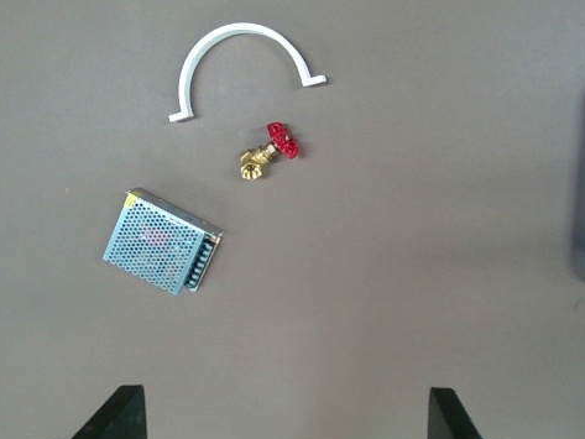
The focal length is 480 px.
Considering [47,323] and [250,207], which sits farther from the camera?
[47,323]

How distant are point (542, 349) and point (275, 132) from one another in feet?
1.517

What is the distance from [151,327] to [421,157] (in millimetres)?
441

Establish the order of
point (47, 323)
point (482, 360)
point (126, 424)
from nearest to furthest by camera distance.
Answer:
point (126, 424) < point (482, 360) < point (47, 323)

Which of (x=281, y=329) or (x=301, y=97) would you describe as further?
(x=281, y=329)

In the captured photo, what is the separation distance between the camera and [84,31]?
0.620m

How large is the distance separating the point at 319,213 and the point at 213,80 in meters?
0.215

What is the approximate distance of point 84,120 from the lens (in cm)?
64.2

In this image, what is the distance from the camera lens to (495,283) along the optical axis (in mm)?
623

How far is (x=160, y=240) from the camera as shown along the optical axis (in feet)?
2.069

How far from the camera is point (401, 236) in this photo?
0.625 meters

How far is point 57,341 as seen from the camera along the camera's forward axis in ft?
2.334

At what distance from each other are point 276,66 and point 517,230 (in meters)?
0.373

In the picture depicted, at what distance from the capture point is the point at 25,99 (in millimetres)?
646

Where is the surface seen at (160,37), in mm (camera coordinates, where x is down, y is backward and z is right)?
(-227, -611, -164)

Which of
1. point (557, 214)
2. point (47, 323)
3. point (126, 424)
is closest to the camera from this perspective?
point (126, 424)

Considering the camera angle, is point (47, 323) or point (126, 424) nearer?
point (126, 424)

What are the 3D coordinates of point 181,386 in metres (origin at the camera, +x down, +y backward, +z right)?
(0.245, -0.704, -0.163)

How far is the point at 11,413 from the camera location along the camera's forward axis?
0.744 meters

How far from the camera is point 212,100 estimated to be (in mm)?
619

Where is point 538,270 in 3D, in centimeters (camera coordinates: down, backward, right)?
(6.7, -61.4, 32.6)

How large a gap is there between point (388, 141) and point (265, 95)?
6.54 inches

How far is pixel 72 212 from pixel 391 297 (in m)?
0.451
